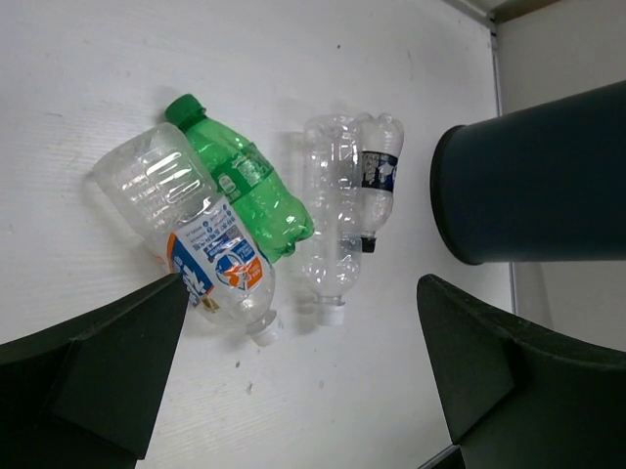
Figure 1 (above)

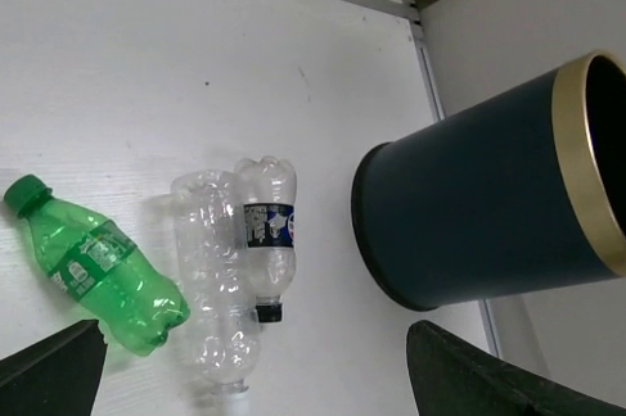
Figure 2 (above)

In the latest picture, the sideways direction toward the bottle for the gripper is left.
